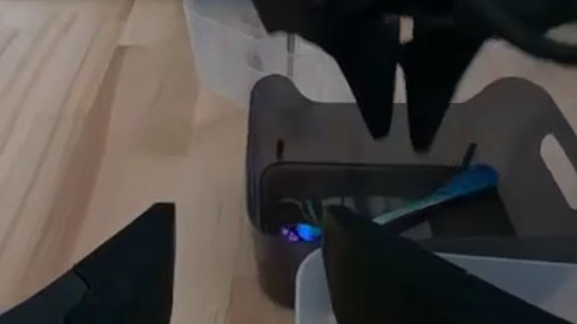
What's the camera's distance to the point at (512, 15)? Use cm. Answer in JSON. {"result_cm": 24.0}
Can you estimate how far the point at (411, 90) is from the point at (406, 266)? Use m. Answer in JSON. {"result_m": 0.239}
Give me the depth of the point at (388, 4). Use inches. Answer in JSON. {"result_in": 11.0}
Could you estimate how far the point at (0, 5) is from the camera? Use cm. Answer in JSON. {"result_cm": 57.0}
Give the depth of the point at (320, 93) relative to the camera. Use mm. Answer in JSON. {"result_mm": 405}
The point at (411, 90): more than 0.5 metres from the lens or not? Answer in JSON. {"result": false}
